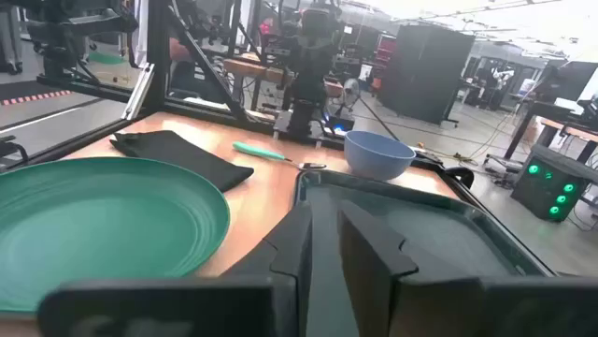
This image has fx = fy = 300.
distance camera the surface at <544, 182> Answer: 10.1 feet from the camera.
For the surface at <538, 32> and the surface at <97, 89>, which is farther from the camera? Answer: The surface at <538, 32> is deeper.
Check: the surface at <148, 42> nearer than 5 feet to camera? Return a boolean. Answer: True
Say the depth of the surface at <318, 127>. Answer: I'd estimate 2.6 feet.
How much is the distance from the surface at <544, 182> to the surface at <465, 51>? Answer: Roughly 7.9 feet in a straight line.
Say the depth of the surface at <471, 110>. Answer: Close to 17.1 feet.
